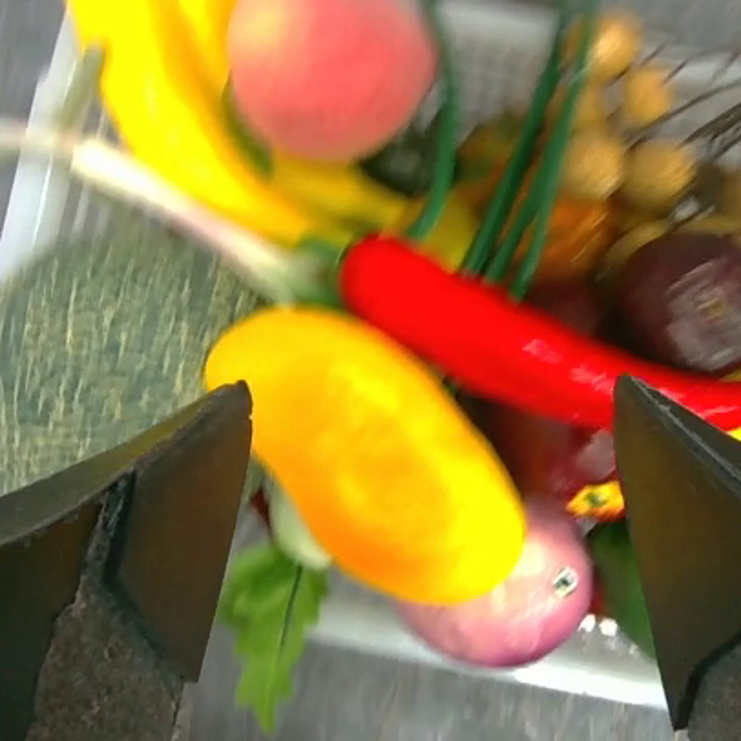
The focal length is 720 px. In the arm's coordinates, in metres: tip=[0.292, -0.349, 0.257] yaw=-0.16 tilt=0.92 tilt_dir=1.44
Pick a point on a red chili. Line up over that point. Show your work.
Red chili: at (513, 356)
Where the gripper would land: (443, 374)
Gap right in the image ≈ 0.021 m
Gap up in the image ≈ 0.005 m
Image right, in the arm's axes = (cos(yaw), sin(yaw)) = (cos(-0.16), sin(-0.16)) = (0.987, -0.159)
Image up, in the arm's axes = (-sin(yaw), cos(yaw)) = (0.159, 0.987)
Move = gap right × image right + gap up × image up = 0.021 × (0.987, -0.159) + 0.005 × (0.159, 0.987) = (0.022, 0.002) m
New position = tip + move = (0.292, -0.349) + (0.022, 0.002) = (0.314, -0.347) m
Length of the move = √(0.022² + 0.002²) = 0.022 m
Lined up already (within 0.02 m)? 0.022 ≥ 0.02, so no
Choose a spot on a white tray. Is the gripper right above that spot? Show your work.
White tray: at (502, 37)
Where the gripper would land: (443, 374)
Gap right in the image ≈ 0.024 m
Gap up in the image ≈ 0.136 m
Image right, in the arm's axes = (cos(yaw), sin(yaw)) = (cos(-0.16), sin(-0.16)) = (0.987, -0.159)
Image up, in the arm's axes = (-sin(yaw), cos(yaw)) = (0.159, 0.987)
Move = gap right × image right + gap up × image up = 0.024 × (0.987, -0.159) + 0.136 × (0.159, 0.987) = (0.045, 0.130) m
New position = tip + move = (0.292, -0.349) + (0.045, 0.130) = (0.337, -0.219) m
Length of the move = √(0.045² + 0.130²) = 0.138 m
Lined up (within 0.02 m)? 0.138 ≥ 0.02, so no
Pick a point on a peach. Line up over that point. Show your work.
Peach: at (331, 52)
Where the gripper would land: (443, 374)
Gap right in the image ≈ -0.037 m
Gap up in the image ≈ 0.108 m
Image right, in the arm's axes = (cos(yaw), sin(yaw)) = (cos(-0.16), sin(-0.16)) = (0.987, -0.159)
Image up, in the arm's axes = (-sin(yaw), cos(yaw)) = (0.159, 0.987)
Move = gap right × image right + gap up × image up = -0.037 × (0.987, -0.159) + 0.108 × (0.159, 0.987) = (-0.019, 0.112) m
New position = tip + move = (0.292, -0.349) + (-0.019, 0.112) = (0.273, -0.237) m
Length of the move = √((-0.019)² + 0.112²) = 0.114 m
Lined up already (within 0.02 m)? 0.114 ≥ 0.02, so no
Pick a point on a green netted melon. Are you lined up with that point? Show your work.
Green netted melon: at (92, 344)
Where the gripper would land: (443, 374)
Gap right in the image ≈ -0.109 m
Gap up in the image ≈ 0.011 m
Image right, in the arm's axes = (cos(yaw), sin(yaw)) = (cos(-0.16), sin(-0.16)) = (0.987, -0.159)
Image up, in the arm's axes = (-sin(yaw), cos(yaw)) = (0.159, 0.987)
Move = gap right × image right + gap up × image up = -0.109 × (0.987, -0.159) + 0.011 × (0.159, 0.987) = (-0.106, 0.028) m
New position = tip + move = (0.292, -0.349) + (-0.106, 0.028) = (0.186, -0.321) m
Length of the move = √((-0.106)² + 0.028²) = 0.110 m
Lined up (within 0.02 m)? 0.110 ≥ 0.02, so no
